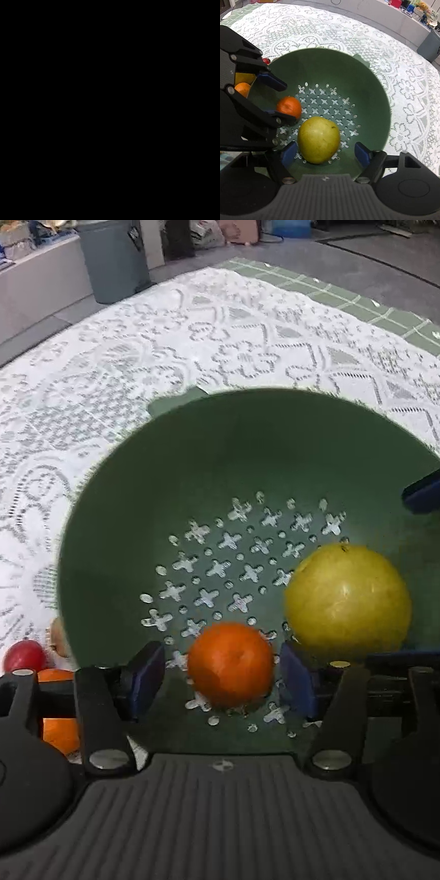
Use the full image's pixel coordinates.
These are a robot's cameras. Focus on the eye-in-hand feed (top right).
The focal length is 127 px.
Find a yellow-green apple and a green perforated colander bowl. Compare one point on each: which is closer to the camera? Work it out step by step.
Yellow-green apple: pixel (318, 139), depth ~ 13.8 cm
Green perforated colander bowl: pixel (370, 81), depth ~ 18.7 cm
Comparison: 13.8 < 18.7
Answer: yellow-green apple
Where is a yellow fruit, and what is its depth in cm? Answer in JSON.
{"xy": [243, 78], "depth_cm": 20.3}
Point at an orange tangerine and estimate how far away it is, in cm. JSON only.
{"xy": [289, 107], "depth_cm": 18.6}
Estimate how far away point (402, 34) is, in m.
1.119
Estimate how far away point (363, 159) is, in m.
0.103
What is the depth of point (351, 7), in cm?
112.3
